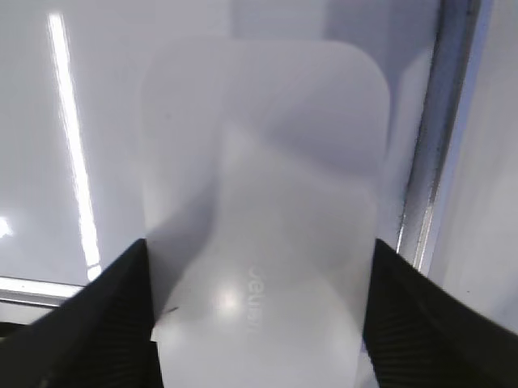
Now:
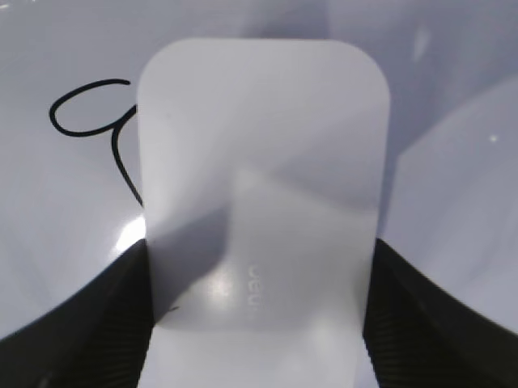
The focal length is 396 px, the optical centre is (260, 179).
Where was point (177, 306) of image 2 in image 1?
moved
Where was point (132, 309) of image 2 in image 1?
on the gripper
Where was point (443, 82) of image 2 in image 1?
out of view
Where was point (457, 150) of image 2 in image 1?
out of view
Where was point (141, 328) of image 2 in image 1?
on the gripper
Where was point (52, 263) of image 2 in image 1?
out of view
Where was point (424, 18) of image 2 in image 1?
out of view
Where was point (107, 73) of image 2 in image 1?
out of view
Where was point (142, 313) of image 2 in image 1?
on the gripper
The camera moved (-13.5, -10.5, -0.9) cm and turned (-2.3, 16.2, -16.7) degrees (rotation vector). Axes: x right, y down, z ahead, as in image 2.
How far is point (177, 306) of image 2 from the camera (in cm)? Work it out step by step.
Match in image 1: it moved, so can't triangulate
Depth ≈ 11.1 cm
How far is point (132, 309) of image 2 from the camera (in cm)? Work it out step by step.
Match in image 1: it moves with the camera, so can't triangulate
Depth ≈ 9.5 cm
